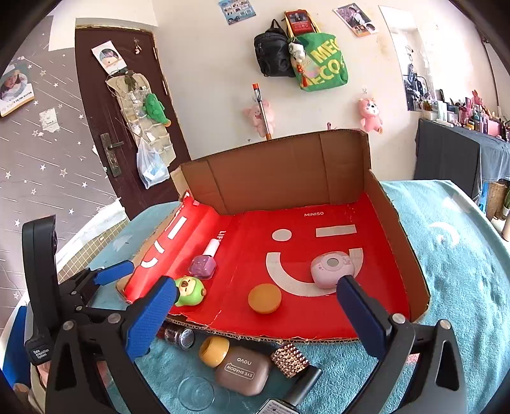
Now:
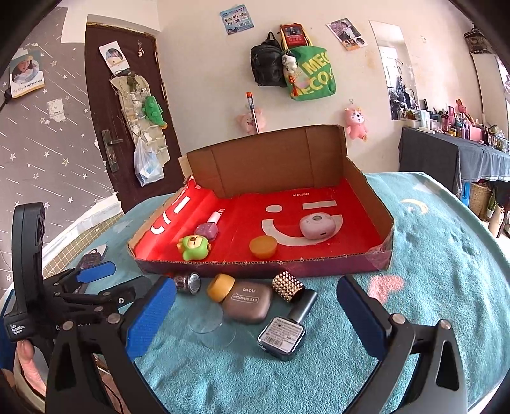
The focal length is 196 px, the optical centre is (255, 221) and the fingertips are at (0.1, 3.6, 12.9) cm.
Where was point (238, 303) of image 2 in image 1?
[232, 375]
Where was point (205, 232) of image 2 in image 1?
[200, 269]
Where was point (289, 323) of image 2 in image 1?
[284, 409]
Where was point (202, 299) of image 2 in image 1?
[195, 357]
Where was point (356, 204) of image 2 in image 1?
[379, 233]
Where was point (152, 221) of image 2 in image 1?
[142, 255]
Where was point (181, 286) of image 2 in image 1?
[172, 341]
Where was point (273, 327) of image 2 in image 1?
[267, 410]
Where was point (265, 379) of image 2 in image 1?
out of view
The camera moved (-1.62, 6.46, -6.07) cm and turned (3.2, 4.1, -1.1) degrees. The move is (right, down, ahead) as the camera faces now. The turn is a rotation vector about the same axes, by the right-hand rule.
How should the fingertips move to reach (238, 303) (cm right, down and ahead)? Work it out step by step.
Same point in image 1: (232, 375)
Lens distortion: too large to triangulate
Depth by eye ~ 18.8 cm
Right of the camera ~ -1.7 cm
Down from the camera ~ 8.4 cm
Offset = (right, down, depth) - fingertips = (-1.7, 8.4, 18.8) - (0.1, 3.6, 12.9) = (-1.8, 4.8, 5.9) cm
Would closing now pinch that exact spot? no
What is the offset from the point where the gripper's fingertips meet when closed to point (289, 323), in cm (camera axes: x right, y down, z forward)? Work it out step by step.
Same point in image 1: (284, 409)
Lens distortion: too large to triangulate
Depth by eye ~ 15.3 cm
Right of the camera ~ 3.0 cm
Down from the camera ~ 9.0 cm
Offset = (right, down, depth) - fingertips = (3.0, 9.0, 15.3) - (0.1, 3.6, 12.9) = (2.9, 5.4, 2.4) cm
Would closing now pinch that exact spot? no
